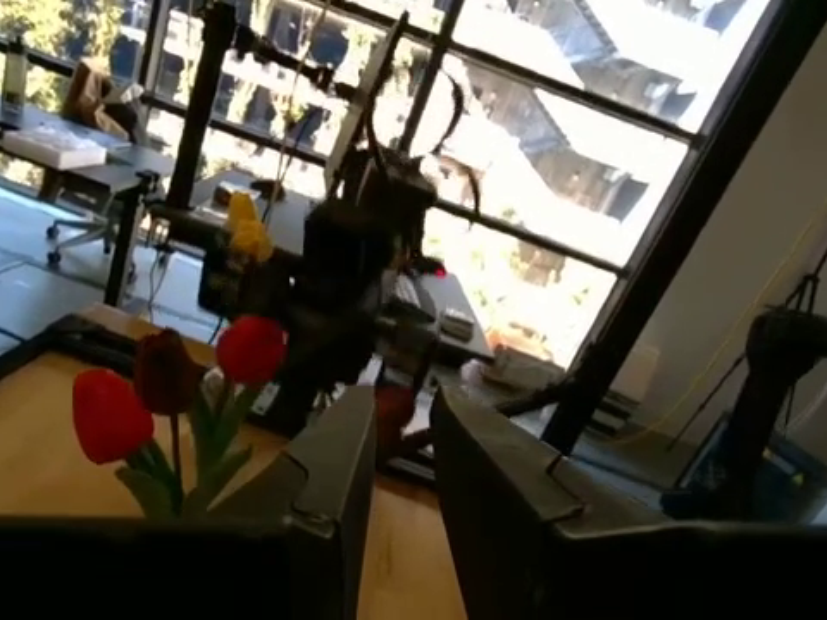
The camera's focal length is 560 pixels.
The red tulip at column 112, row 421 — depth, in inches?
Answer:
10.1 inches
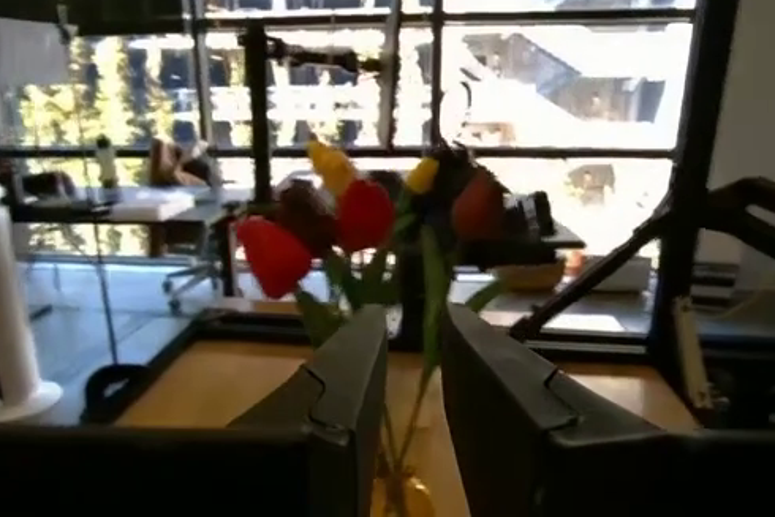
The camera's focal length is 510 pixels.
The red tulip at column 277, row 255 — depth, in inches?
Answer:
10.5 inches
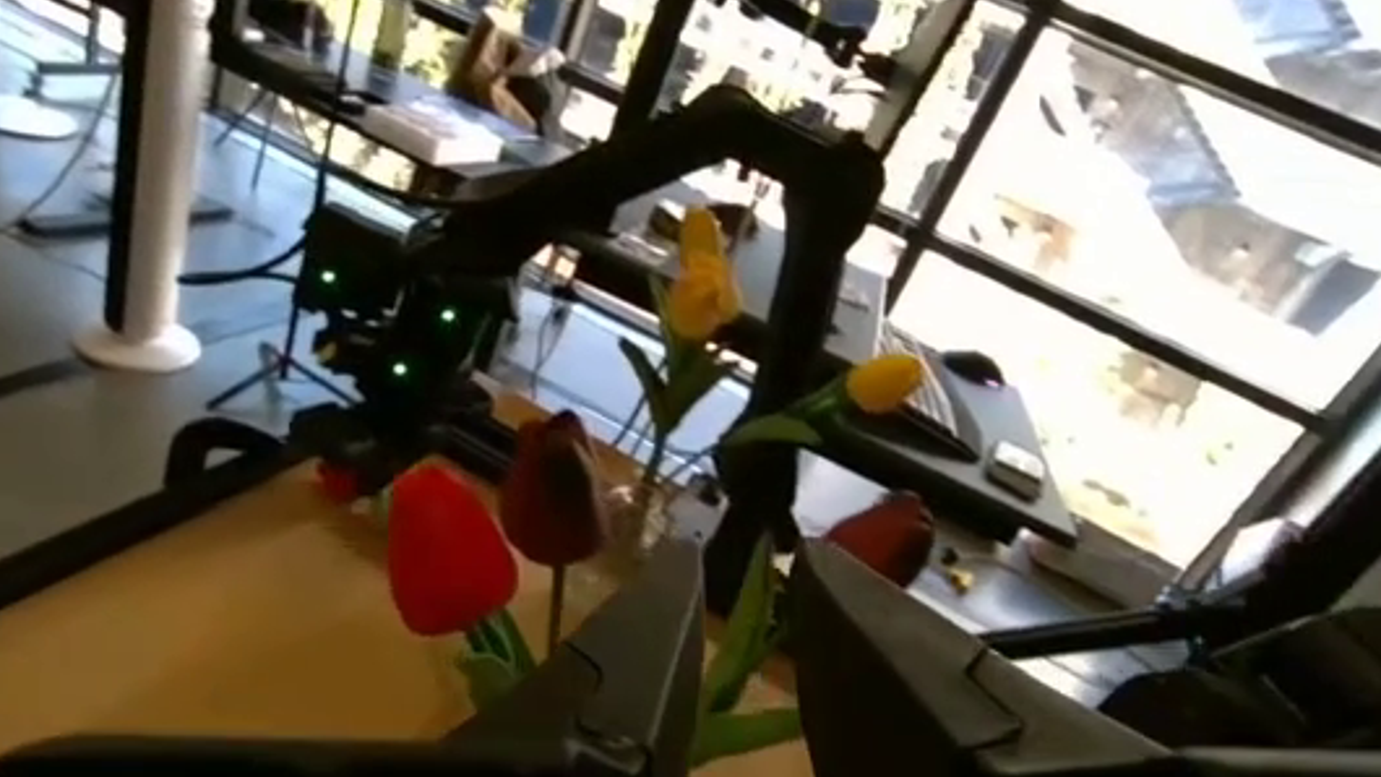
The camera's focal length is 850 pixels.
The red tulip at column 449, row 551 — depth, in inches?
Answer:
8.7 inches
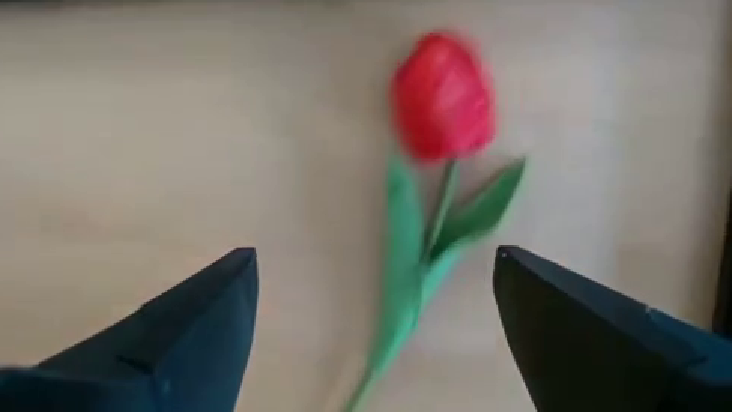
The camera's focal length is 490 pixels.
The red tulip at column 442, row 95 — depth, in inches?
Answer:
7.6 inches
